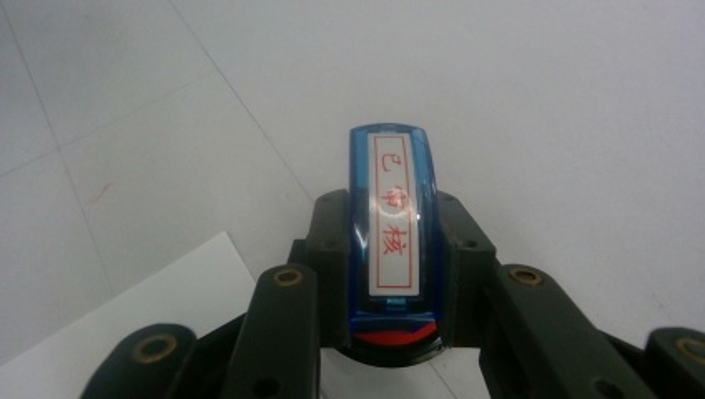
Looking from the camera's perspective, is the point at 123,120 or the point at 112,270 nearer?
the point at 112,270

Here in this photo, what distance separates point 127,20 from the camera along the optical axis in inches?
9.01

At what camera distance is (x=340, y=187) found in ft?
0.558

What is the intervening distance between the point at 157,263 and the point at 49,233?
0.057 metres

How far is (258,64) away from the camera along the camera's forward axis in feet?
0.679

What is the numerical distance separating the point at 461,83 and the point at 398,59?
0.038m

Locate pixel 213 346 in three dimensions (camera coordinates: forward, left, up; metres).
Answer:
(0.063, 0.024, -0.026)

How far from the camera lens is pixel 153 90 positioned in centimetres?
20.2

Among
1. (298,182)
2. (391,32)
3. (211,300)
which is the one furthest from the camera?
(391,32)

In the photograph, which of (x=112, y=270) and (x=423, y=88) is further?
(x=423, y=88)

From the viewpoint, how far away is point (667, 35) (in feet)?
0.671

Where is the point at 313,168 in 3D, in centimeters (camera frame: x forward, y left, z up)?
(17.5, 1.9, 1.5)

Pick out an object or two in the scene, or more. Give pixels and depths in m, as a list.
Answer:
- blue stamp (391, 206): 0.089 m

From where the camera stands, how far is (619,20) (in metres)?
0.211

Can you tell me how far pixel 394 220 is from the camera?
8.8 cm

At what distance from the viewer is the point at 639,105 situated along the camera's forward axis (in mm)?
184

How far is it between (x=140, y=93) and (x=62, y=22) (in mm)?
91

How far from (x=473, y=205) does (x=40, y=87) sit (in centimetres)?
24.7
